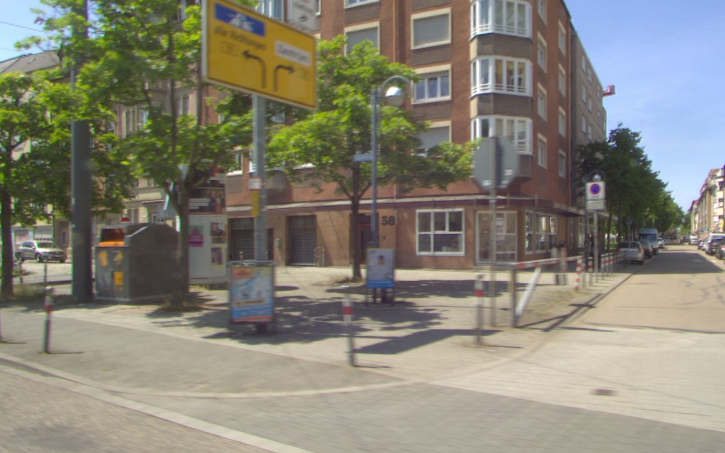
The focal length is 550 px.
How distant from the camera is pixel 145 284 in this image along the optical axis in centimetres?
1309

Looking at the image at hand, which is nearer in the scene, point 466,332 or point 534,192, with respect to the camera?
point 466,332

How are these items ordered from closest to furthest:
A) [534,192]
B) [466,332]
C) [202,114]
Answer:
[466,332]
[202,114]
[534,192]

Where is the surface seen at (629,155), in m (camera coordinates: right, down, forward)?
(17.52, -4.51, 34.39)

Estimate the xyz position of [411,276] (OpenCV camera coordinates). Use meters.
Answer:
(1.96, 1.91, 21.47)

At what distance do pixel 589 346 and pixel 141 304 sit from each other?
9.43 m

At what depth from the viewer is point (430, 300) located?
42.7 feet

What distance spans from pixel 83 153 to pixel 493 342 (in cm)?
1076

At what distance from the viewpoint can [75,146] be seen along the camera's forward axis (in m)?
16.7

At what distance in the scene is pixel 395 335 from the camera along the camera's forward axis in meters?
8.70

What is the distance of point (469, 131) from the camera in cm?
2637

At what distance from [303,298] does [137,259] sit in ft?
12.4

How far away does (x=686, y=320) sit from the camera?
9588mm

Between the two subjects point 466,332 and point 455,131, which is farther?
point 455,131

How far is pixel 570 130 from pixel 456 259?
74.1 ft

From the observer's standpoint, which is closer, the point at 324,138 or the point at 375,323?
the point at 375,323

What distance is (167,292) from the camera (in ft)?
44.4

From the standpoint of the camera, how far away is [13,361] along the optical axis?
25.4 feet

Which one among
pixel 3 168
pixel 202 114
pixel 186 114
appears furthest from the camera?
pixel 3 168

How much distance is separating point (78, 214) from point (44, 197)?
149cm

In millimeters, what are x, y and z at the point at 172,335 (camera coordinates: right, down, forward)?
(-2963, 1661, 9038)

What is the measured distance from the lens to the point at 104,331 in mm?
9578

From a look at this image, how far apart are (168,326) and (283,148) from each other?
788 cm
